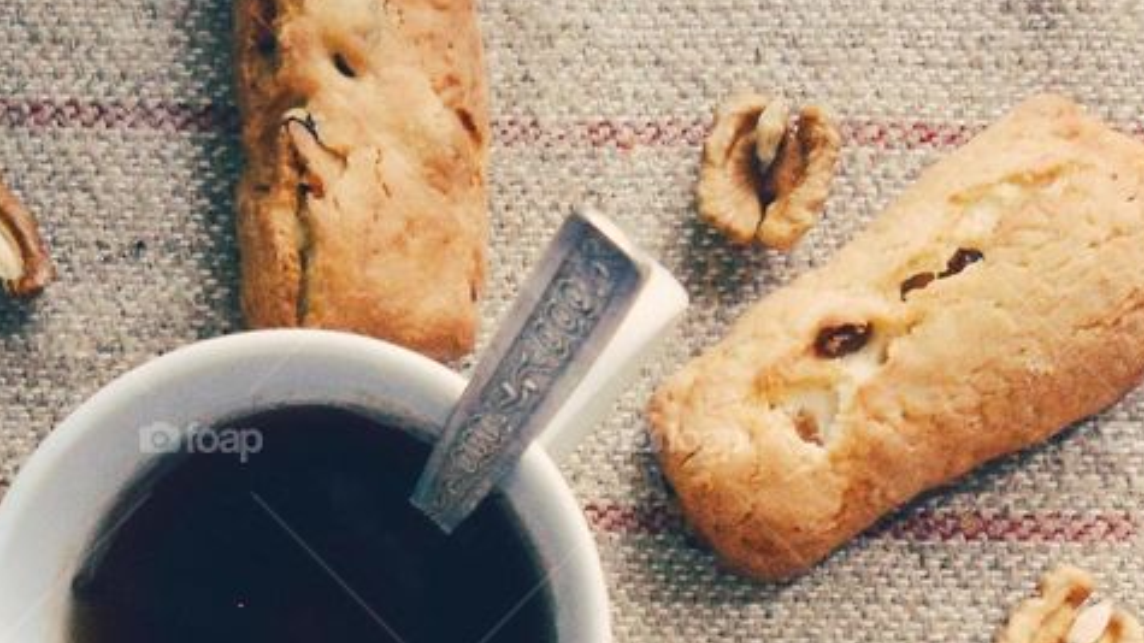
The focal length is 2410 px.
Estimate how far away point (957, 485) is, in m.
0.38
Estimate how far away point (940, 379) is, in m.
0.36
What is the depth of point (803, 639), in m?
0.38
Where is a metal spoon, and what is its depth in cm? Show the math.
Location: (533, 364)
Edge pixels: (432, 521), (617, 232)
Apparent span = √((617 - 432)² + (521 - 232)²) = 343 px
Actual span ≈ 4.1 cm
Depth = focal length × actual span / apparent span = 2410 × 4.1 / 343 = 28.8 cm
